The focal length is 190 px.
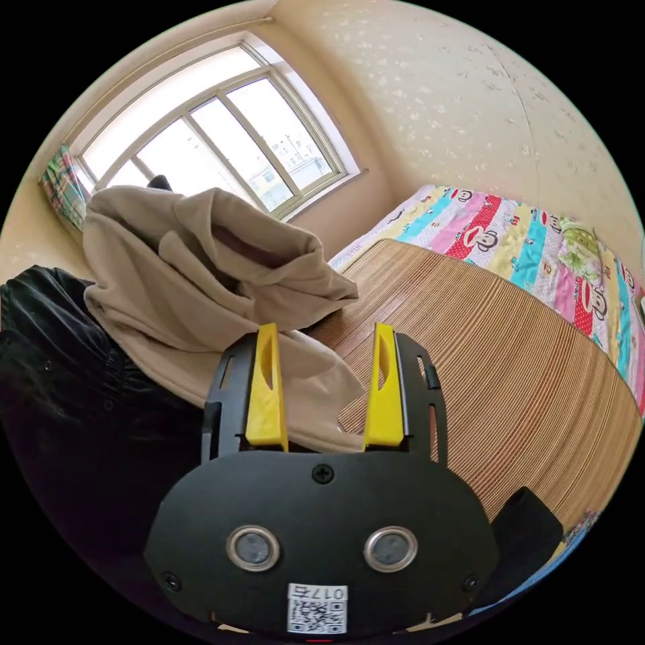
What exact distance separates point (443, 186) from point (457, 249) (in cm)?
93.0

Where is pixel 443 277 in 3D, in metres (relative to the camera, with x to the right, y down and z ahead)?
(0.531, -0.223, 0.690)

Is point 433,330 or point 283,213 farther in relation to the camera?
point 283,213

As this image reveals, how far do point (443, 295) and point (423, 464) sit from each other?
2.564 feet

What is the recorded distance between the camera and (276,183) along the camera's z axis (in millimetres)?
1343

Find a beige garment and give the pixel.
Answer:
[202, 269]

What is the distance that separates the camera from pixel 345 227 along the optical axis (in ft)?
5.332

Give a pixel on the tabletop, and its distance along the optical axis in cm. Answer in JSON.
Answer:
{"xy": [484, 363], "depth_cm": 44.4}

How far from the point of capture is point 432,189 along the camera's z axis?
114.6cm

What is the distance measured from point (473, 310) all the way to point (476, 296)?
7.0cm

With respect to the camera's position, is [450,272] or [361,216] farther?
[361,216]

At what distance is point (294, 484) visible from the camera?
0.042 meters

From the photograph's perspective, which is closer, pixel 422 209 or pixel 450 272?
pixel 450 272

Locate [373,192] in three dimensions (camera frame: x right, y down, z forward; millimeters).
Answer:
(517, -1344, 1516)

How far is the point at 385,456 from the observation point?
48 mm

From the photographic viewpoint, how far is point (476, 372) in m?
0.443

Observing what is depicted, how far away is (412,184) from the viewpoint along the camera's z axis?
4.330 feet

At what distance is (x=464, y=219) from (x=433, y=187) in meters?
0.660

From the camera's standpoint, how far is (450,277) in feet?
2.207
